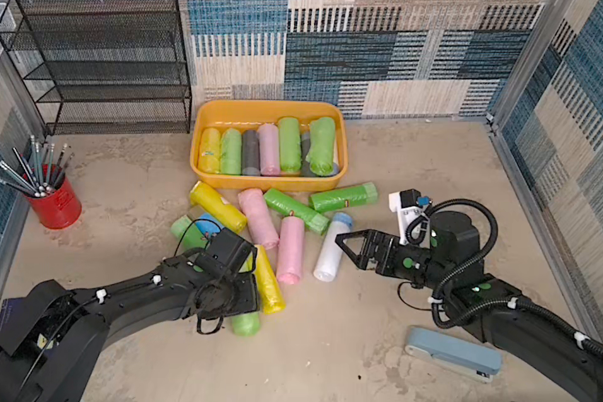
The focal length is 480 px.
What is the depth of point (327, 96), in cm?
121.5
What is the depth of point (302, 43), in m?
1.096
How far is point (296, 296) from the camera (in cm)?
93.3
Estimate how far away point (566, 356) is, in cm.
50.8
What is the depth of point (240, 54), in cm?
111.6
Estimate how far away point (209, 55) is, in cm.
111.6
